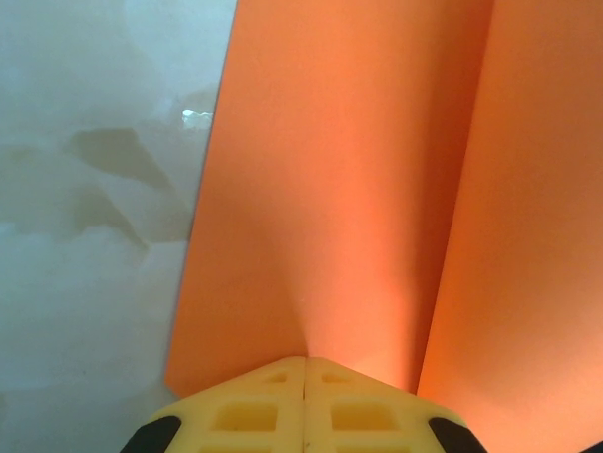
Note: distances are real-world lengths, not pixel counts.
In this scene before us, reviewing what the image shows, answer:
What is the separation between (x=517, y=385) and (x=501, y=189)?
0.157 ft

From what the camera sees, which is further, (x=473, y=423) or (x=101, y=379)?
(x=473, y=423)

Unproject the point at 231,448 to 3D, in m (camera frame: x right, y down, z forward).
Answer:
(-0.010, 0.033, 0.057)

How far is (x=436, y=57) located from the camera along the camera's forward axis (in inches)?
3.22

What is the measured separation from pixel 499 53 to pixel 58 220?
9.0 centimetres

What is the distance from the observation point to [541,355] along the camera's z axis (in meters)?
0.088

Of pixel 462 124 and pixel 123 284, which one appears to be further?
pixel 462 124

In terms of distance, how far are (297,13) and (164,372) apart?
72 millimetres

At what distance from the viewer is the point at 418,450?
0.055m

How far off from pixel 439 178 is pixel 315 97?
0.036 meters

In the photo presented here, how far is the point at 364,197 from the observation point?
0.275 ft

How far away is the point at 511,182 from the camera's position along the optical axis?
0.084m

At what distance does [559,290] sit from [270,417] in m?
0.065

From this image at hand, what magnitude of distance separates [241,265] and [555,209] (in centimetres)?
6.4

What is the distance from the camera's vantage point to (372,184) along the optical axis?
84 millimetres

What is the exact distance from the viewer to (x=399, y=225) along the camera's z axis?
90 millimetres

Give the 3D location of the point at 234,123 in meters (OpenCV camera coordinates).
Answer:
(-0.012, -0.018, 0.069)

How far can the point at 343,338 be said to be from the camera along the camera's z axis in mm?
92

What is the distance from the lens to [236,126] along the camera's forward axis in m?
0.069

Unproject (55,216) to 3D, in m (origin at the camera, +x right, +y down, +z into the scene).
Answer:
(-0.038, -0.002, 0.061)

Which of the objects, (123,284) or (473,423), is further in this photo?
(473,423)
